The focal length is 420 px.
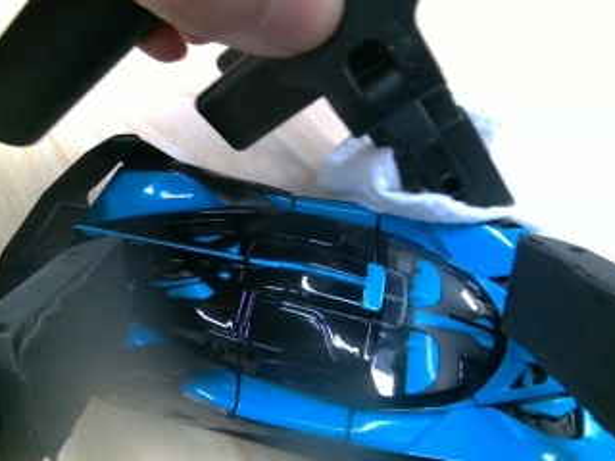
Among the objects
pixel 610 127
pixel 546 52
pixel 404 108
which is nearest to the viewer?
pixel 404 108

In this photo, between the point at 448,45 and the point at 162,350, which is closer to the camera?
the point at 162,350

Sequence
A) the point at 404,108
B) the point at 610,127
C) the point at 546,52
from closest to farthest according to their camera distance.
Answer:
1. the point at 404,108
2. the point at 610,127
3. the point at 546,52

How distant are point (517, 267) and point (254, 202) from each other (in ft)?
0.207

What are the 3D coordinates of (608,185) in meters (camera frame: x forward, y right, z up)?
(0.156, 0.107, 0.016)

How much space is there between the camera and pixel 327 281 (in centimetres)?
9.0

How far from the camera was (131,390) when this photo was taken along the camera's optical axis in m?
0.085

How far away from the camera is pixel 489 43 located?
8.25 inches

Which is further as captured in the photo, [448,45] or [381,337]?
[448,45]

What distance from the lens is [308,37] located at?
0.068m

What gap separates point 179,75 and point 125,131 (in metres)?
0.042

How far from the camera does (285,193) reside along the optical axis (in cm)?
11.2

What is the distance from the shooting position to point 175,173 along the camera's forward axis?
0.378 feet

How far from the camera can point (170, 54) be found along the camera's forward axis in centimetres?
10.5

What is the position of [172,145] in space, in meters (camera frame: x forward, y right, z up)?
(0.164, -0.055, 0.034)

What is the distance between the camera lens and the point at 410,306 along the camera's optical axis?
97 mm

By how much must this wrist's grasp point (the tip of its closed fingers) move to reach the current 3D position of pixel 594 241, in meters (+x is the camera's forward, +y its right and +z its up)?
(0.030, 0.093, 0.005)

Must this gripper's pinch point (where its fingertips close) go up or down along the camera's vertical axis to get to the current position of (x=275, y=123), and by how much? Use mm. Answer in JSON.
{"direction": "up", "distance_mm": 34}

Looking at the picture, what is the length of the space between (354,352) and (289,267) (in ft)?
0.073

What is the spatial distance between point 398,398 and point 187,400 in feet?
0.146

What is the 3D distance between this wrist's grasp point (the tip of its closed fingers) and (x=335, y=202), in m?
0.018

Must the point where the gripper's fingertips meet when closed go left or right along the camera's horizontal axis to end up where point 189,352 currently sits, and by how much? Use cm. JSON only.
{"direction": "left", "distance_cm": 2.6}

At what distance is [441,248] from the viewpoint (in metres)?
0.110

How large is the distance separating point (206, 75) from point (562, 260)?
0.167 m

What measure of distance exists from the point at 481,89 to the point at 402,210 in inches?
4.29

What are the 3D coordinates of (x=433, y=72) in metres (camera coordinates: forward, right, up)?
(0.077, 0.023, 0.029)

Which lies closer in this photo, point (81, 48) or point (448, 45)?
point (81, 48)
